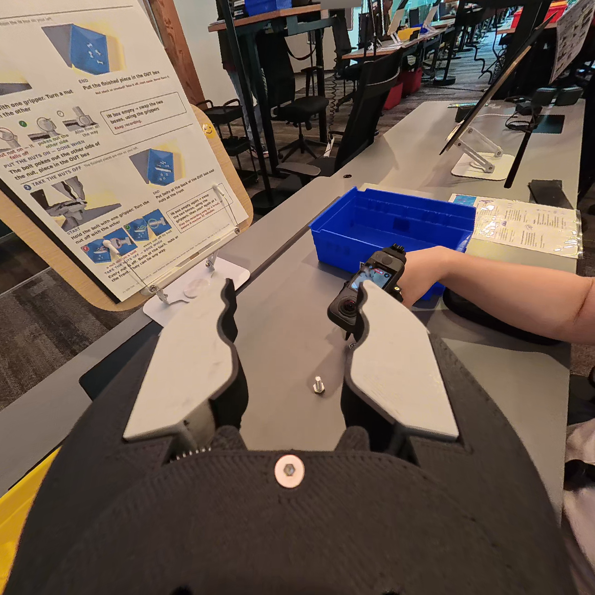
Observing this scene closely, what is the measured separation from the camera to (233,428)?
2.37 inches

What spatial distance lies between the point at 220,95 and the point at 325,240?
5575 millimetres

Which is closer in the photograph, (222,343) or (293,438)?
(222,343)

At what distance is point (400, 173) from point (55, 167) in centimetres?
101.5

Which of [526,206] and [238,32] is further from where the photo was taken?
[238,32]

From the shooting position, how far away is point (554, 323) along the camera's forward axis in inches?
14.79

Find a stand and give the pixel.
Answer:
(227,273)

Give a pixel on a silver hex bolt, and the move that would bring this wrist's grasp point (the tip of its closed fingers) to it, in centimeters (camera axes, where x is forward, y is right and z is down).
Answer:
[318,385], offset (25.2, 3.3, 14.9)

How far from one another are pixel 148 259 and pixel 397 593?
467mm

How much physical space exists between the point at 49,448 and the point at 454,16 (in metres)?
8.069

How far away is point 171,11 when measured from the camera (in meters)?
2.106

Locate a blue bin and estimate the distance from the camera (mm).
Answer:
[391, 225], 647 mm

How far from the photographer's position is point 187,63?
2333 mm

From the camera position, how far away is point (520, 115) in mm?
1199

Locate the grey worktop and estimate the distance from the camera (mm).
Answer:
(283, 328), 496 mm

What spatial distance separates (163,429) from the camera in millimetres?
61

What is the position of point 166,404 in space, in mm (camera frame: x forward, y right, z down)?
(67, -35, 29)

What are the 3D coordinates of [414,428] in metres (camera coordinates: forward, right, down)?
(0.061, 0.029, 0.032)

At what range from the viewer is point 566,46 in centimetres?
185.5

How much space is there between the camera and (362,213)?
67.8cm

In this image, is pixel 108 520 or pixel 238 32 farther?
pixel 238 32
